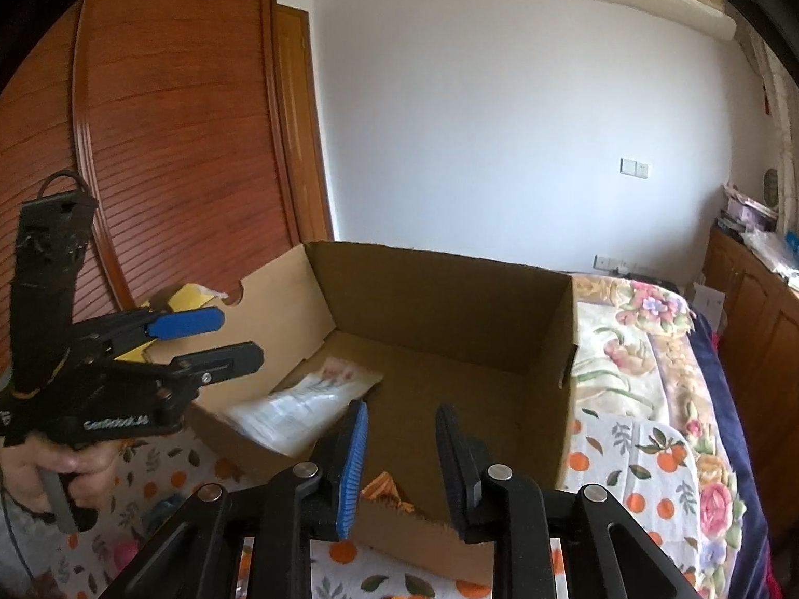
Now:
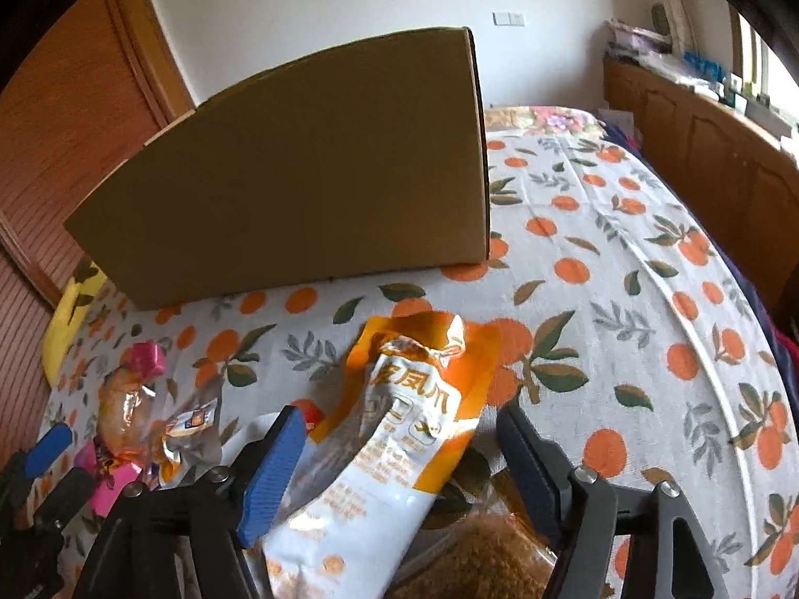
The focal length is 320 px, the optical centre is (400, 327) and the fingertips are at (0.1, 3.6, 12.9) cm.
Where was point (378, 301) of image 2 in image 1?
[399, 586]
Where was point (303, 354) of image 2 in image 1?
[330, 598]
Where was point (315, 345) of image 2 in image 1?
[341, 597]
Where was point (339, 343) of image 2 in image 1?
out of view
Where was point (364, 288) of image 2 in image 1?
[393, 569]
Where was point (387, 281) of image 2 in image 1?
[411, 573]
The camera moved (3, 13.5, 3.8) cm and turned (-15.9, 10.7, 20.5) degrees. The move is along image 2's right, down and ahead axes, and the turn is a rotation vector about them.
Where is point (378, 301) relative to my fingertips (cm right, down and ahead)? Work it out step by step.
In image 1: (399, 586)
Lens distortion: too large to triangulate
Depth: about 17.1 cm
Right of the camera = (x - centre x) * depth / focal length = (378 - 400) * 17.1 / 320 = -1.2 cm
Down from the camera = (y - centre y) * depth / focal length = (301 - 327) * 17.1 / 320 = -1.4 cm
From the fingertips = (right, down, depth) - fingertips = (-1.2, -1.4, 17.1) - (0.1, 3.6, 12.9) = (-1.3, -5.0, 4.2) cm
Between the fingers? no
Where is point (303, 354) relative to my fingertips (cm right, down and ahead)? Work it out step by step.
In image 1: (330, 598)
Lens distortion: too large to triangulate
Depth: about 16.0 cm
Right of the camera: about -5.0 cm
Down from the camera: about 1.4 cm
From the fingertips = (right, down, depth) - fingertips = (-5.0, 1.4, 16.0) - (0.1, 3.6, 12.9) = (-5.1, -2.2, 3.1) cm
Between the fingers? no
